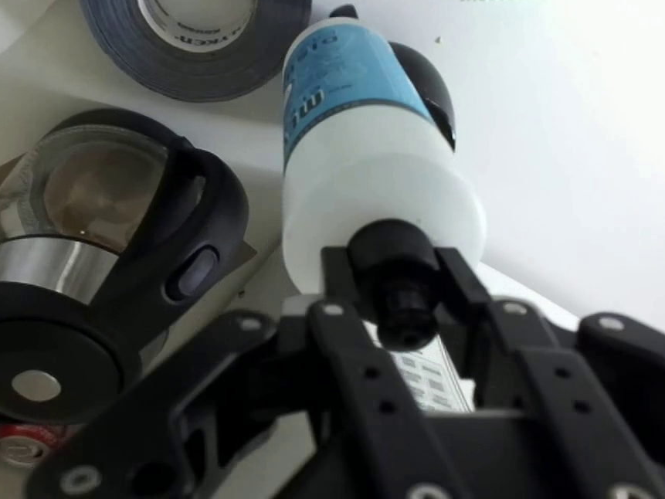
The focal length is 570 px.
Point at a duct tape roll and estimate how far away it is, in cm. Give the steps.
Pixel: (203, 59)
Edge pixels: (87, 22), (307, 22)
Size in the image = 307 - 87 = 220 px
True size: about 14.9 cm
Distance = focal length * true size / size in the image = 570 * 14.9 / 220 = 38.6 cm
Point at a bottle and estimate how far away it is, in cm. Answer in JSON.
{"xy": [371, 173], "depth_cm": 17.3}
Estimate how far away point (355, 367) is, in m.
0.098
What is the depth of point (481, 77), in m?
0.458
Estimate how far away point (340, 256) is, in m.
0.157
